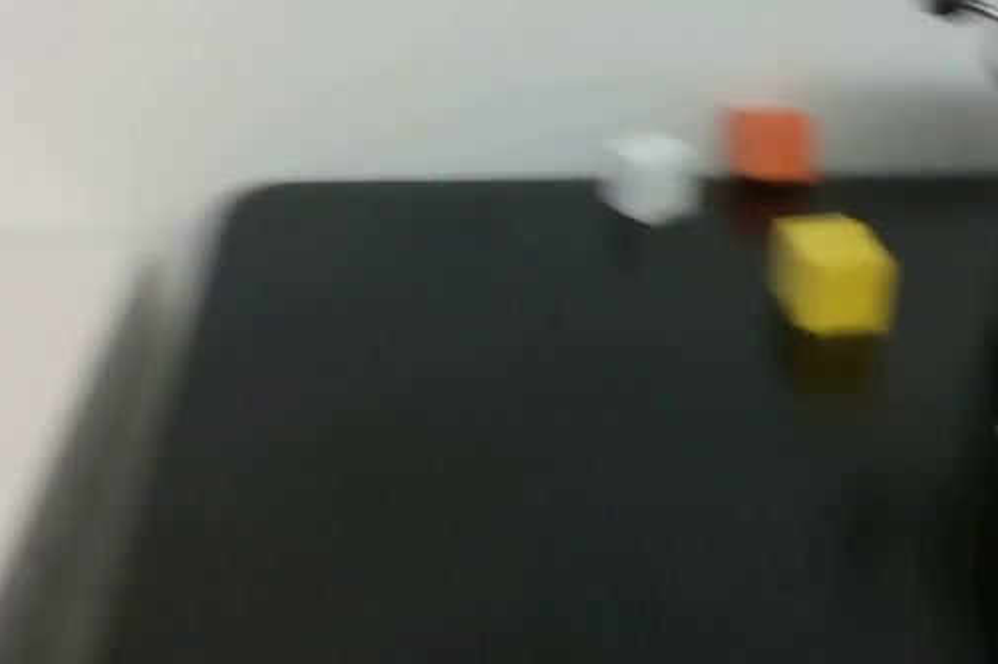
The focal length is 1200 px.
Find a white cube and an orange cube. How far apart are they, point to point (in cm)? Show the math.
White cube: pixel (651, 167), depth ≈ 61.9 cm
Orange cube: pixel (766, 138), depth ≈ 67.0 cm
Gap in the image plane ≈ 6.9 cm
Depth gap = 67.0 − 61.9 = 5.1 cm
Total distance = √(gap in the image plane² + depth gap²) = √(6.9² + 5.1²) = 8.6 cm
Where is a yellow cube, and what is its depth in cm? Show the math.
Location: (831, 275)
Edges: (833, 215), (833, 334)
Span in pixels = 334 − 215 = 119 px
Physical span ≈ 5.8 cm
Distance from the camera = focal length × physical span ÷ span in pixels = 1200 × 5.8 ÷ 119 = 58.5 cm
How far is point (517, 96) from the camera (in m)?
0.65
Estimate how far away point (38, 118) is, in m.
0.63
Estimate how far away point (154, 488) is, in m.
0.45
